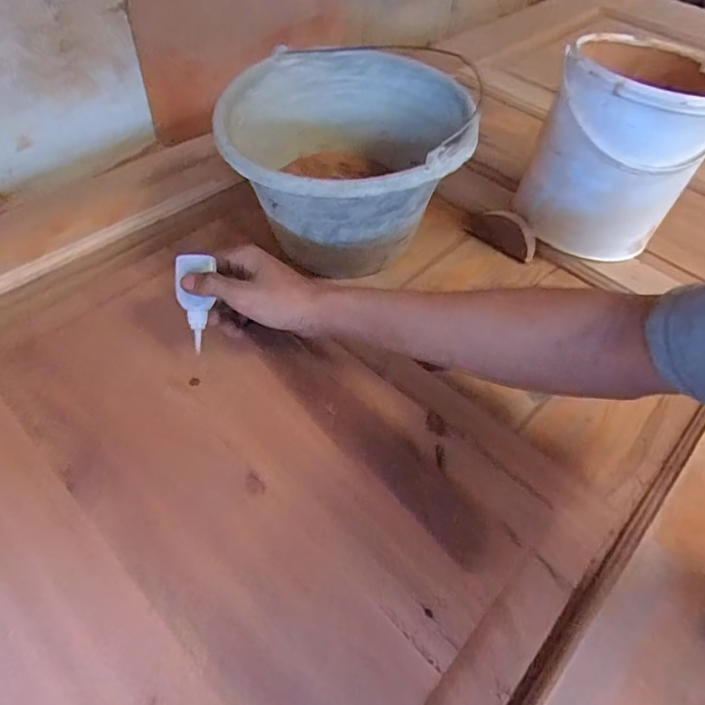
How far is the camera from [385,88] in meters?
0.566

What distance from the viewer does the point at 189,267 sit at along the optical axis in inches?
16.80

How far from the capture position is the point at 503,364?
1.270ft

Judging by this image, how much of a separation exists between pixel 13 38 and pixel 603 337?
2.602ft

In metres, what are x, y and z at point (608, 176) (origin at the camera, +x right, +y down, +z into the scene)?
(0.272, -0.187, 0.521)

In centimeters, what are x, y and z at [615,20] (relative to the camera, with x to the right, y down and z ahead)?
(61.0, -77.1, 113.9)

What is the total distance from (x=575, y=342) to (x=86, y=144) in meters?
0.785

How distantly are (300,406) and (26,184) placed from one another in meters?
0.628

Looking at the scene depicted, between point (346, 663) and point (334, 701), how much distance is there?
0.84 inches

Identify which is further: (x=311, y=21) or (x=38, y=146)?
(x=311, y=21)

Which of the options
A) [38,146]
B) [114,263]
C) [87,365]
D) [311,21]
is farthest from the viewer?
[311,21]

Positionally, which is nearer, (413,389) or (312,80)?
(413,389)

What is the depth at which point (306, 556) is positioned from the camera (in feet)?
1.180

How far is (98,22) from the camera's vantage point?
0.694 metres

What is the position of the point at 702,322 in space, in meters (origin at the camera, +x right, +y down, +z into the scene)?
(0.205, -0.017, 0.287)

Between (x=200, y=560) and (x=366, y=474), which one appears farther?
(x=366, y=474)

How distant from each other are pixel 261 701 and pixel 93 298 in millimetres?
393

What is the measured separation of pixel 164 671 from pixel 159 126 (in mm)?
867

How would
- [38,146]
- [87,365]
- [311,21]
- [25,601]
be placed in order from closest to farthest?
[25,601]
[87,365]
[38,146]
[311,21]

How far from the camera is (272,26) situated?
0.939 meters

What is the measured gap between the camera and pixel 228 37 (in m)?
0.903

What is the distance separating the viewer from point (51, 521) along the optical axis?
0.362 meters

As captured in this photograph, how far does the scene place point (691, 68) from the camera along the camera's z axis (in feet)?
1.807
